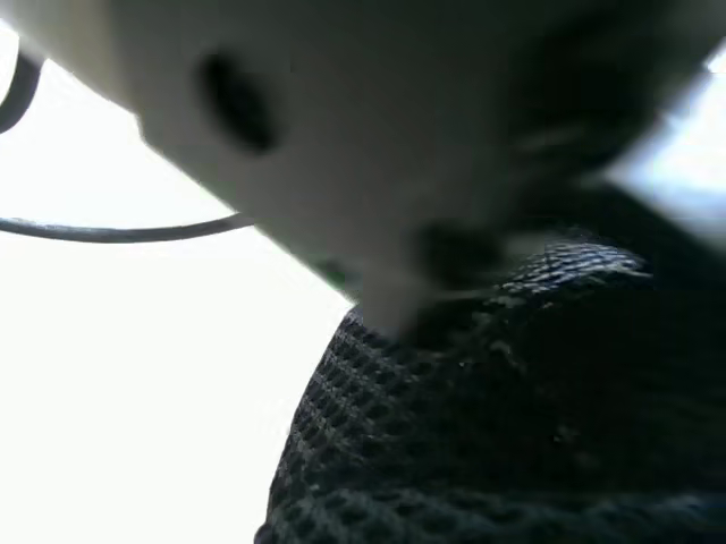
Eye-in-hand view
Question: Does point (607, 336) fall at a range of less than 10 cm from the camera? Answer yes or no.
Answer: Yes

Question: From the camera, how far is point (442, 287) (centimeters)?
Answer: 6.3 cm

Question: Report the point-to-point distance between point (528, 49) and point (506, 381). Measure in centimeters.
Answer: 3.8 cm

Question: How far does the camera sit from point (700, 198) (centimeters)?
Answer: 7.0 cm

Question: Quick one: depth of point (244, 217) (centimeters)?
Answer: 6.2 cm

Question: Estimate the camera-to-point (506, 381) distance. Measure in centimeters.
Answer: 5.7 cm

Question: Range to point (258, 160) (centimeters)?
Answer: 5.4 cm

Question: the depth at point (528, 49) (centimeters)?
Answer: 4.1 cm

